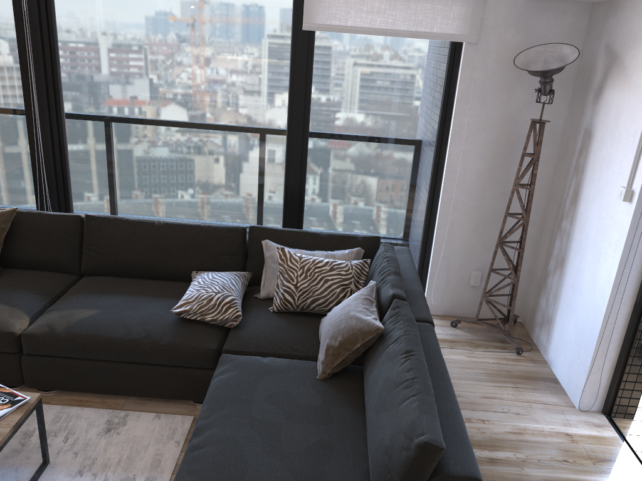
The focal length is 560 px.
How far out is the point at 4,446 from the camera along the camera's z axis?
6.51 feet

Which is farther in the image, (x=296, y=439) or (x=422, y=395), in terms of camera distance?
(x=296, y=439)

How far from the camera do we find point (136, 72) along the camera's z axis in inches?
136

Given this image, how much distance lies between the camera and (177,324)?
2766 mm

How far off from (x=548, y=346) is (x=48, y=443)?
9.11ft

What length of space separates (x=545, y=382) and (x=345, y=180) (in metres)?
1.73

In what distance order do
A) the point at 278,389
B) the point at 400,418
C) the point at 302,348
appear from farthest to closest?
the point at 302,348 → the point at 278,389 → the point at 400,418

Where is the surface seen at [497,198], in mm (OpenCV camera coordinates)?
(1139, -328, 3586)

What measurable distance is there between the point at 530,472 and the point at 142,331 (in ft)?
6.32

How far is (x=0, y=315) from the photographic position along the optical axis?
2749 millimetres

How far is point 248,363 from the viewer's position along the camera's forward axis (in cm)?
250

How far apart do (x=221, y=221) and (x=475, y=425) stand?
2.07 m

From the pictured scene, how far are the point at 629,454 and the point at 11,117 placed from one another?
404 cm

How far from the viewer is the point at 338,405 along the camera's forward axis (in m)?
2.26

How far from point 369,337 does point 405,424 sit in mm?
627

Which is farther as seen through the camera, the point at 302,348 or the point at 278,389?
the point at 302,348

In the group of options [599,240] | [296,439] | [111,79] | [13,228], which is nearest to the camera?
[296,439]

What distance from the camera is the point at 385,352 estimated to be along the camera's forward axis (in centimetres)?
223

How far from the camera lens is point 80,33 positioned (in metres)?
3.39

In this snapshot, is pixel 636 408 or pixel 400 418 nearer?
pixel 400 418

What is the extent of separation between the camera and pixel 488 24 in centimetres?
322

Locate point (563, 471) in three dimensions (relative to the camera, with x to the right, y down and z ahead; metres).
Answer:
(1.10, 1.01, 2.52)

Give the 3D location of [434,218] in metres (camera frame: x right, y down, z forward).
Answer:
(0.76, -0.21, 3.70)
